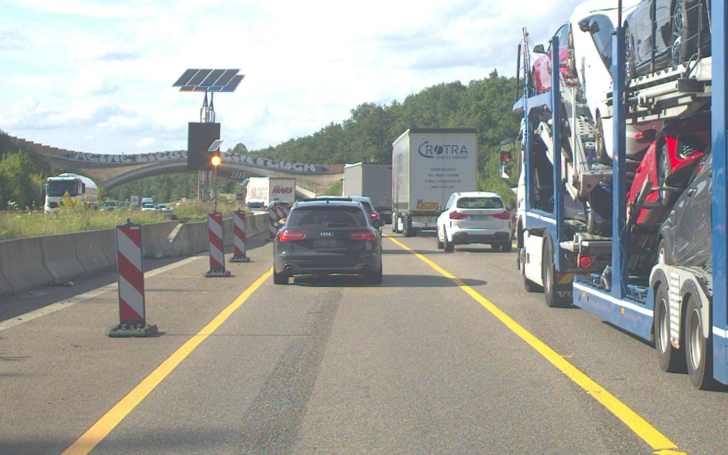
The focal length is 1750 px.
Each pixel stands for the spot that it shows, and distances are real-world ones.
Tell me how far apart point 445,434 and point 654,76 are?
7.66 meters

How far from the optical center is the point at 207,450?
10374 millimetres

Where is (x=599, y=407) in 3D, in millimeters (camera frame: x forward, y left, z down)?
(12497, -1686, 1281)

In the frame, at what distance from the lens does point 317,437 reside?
11.0m

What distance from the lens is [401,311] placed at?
74.2ft

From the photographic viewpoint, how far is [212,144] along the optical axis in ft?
249

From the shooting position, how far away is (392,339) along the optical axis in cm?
1828

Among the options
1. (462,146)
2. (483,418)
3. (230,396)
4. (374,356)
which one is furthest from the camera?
(462,146)

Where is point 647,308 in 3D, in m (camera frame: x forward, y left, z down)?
(16.41, -2.67, 0.76)

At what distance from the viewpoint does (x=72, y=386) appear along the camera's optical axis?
45.7 ft

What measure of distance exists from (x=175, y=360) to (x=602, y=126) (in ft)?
25.3

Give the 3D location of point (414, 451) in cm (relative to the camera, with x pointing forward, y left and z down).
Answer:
(1037, -30, 132)

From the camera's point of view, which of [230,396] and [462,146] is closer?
[230,396]

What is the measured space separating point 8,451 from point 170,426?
1.52 m

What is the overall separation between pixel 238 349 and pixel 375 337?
6.66 ft

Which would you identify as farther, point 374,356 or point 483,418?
point 374,356

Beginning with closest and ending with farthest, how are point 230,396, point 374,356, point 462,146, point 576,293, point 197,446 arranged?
point 197,446 < point 230,396 < point 374,356 < point 576,293 < point 462,146

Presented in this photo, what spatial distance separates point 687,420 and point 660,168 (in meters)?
6.67

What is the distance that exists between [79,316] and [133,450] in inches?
468

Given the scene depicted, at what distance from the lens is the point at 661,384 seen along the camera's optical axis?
13968 millimetres

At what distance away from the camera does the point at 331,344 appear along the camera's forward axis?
17.8 m

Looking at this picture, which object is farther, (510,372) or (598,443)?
(510,372)

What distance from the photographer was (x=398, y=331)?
63.6 feet
